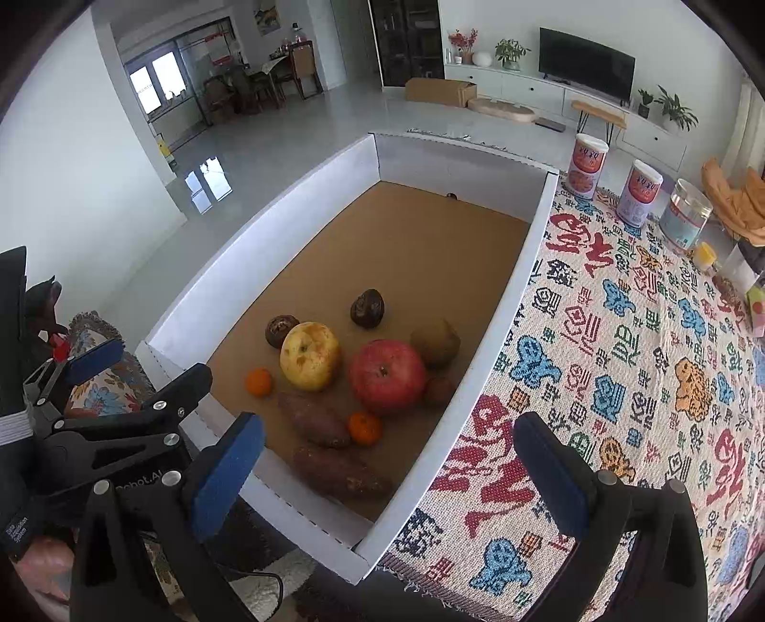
Which is wider when you consider the real objects, the red apple or the small orange fruit located at (365,428)?
red apple
In the camera's frame, what displacement brings the small orange fruit located at (365,428) to where the red apple located at (386,374) is? Give left/right, up/down and forward/back. [mm] Roughly is fine. Count right and down and forward as positive.
(+19, -51, -11)
